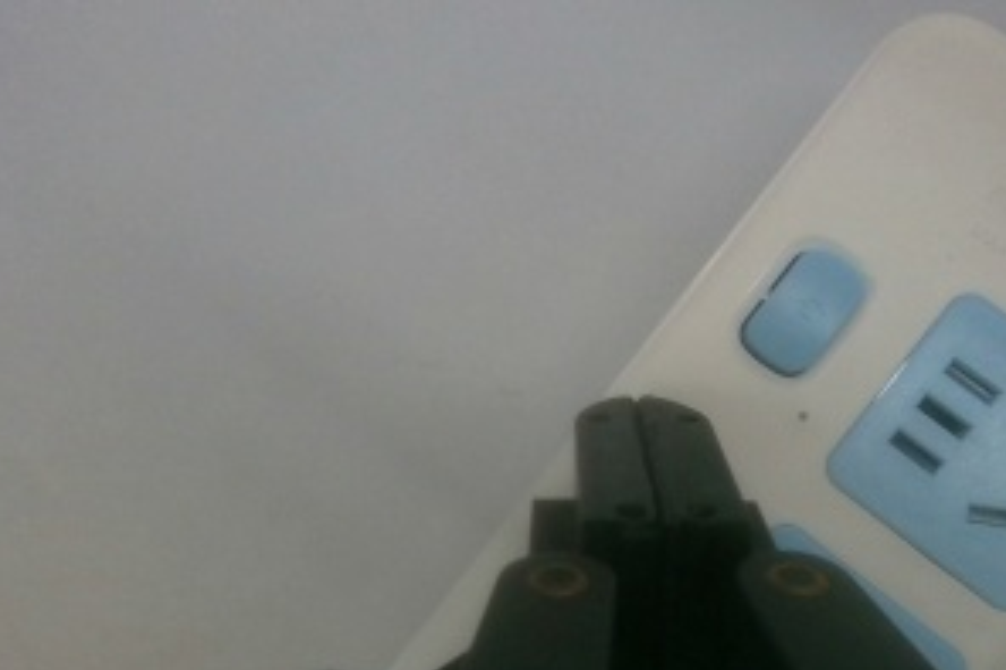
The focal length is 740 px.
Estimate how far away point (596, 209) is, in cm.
14.5
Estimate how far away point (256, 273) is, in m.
0.153
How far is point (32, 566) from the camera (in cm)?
15.6
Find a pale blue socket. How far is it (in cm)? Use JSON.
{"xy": [994, 447], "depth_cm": 10.6}
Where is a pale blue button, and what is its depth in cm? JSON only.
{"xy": [800, 311], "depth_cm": 10.9}
